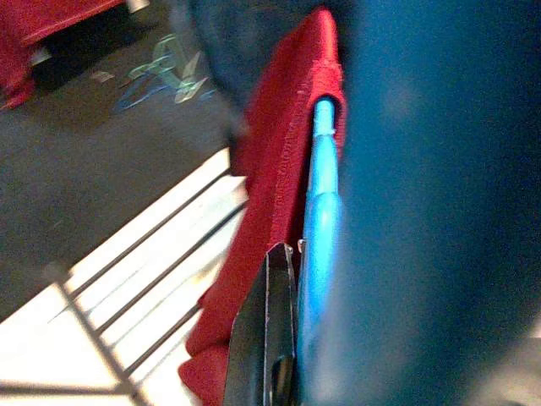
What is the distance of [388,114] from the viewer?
3.37 inches

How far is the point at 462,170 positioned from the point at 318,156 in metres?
0.037

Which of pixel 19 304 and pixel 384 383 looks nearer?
pixel 384 383

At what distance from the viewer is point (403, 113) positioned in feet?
0.267

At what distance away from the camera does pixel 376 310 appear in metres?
0.069

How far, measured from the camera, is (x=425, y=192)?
0.073 m

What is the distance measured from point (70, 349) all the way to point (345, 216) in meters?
0.963

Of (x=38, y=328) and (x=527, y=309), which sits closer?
(x=527, y=309)

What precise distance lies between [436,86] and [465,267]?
40 millimetres

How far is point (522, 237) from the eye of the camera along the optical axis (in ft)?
0.212

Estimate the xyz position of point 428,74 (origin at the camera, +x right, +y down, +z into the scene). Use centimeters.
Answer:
(3.5, -2.9, 7.9)

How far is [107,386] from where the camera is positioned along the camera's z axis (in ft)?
2.568

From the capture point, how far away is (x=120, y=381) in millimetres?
784

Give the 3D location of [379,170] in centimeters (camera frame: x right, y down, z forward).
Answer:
(2.5, -0.8, 8.1)

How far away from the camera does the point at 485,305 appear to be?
2.64 inches

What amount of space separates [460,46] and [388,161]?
0.028 meters

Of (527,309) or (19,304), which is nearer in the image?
(527,309)

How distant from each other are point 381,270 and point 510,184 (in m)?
0.029

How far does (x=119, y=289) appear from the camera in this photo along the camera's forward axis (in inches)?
34.99

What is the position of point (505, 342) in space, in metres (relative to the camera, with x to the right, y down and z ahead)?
(0.045, 0.028, 0.068)
